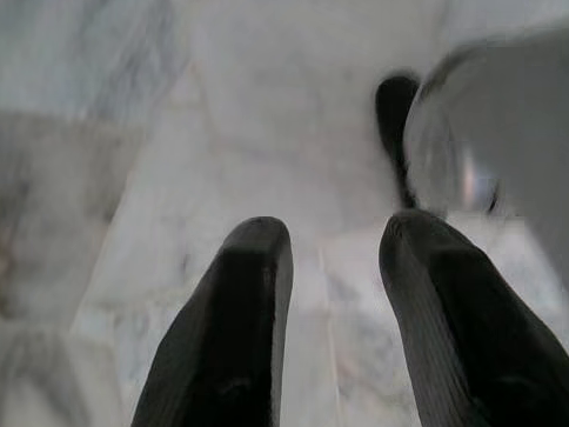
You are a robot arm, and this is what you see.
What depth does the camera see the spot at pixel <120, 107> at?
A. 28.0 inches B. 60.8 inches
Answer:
A. 28.0 inches
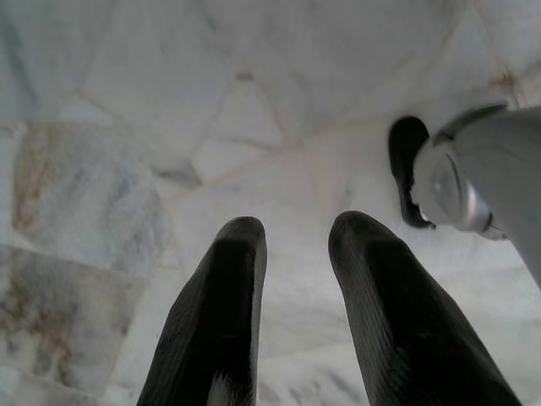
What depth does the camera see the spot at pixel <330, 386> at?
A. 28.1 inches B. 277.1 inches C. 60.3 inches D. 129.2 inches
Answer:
A. 28.1 inches
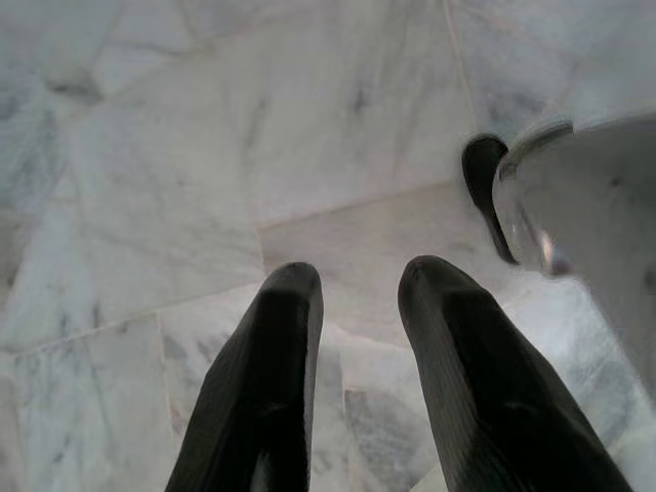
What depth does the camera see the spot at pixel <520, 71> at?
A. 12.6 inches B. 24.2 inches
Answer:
B. 24.2 inches
